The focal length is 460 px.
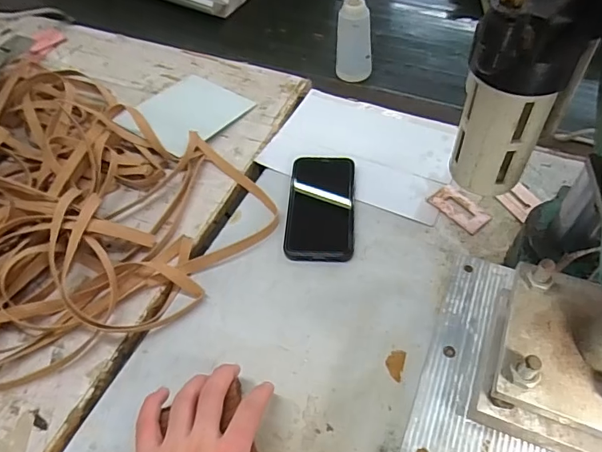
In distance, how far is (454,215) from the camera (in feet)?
1.696

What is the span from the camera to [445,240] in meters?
0.500

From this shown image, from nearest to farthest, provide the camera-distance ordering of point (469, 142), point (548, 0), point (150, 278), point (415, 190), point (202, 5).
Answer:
point (548, 0) < point (469, 142) < point (150, 278) < point (415, 190) < point (202, 5)

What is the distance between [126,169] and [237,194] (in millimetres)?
138

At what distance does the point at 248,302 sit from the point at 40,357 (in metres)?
0.200

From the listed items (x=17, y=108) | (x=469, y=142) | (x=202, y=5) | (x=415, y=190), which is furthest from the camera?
(x=202, y=5)

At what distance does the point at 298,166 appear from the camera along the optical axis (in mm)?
569

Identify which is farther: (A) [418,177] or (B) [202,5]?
(B) [202,5]

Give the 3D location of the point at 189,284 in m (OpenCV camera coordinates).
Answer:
(-0.113, 0.060, 0.474)

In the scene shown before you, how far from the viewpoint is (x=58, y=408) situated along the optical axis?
415 mm

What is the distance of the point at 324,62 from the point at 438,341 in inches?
21.16

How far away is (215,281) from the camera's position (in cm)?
48.6

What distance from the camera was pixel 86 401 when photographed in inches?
16.46

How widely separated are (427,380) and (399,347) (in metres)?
0.098

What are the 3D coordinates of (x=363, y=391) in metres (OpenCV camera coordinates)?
(0.057, 0.148, 0.403)

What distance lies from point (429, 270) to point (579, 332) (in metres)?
0.205

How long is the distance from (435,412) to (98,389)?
303 mm

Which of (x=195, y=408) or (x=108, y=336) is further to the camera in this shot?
(x=108, y=336)

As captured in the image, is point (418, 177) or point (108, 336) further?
point (418, 177)

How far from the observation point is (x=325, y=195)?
535mm

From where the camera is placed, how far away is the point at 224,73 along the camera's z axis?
706 mm

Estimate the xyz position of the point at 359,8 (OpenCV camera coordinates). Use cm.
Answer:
(8.2, -30.0, 64.3)

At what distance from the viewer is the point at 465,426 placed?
12.12 inches
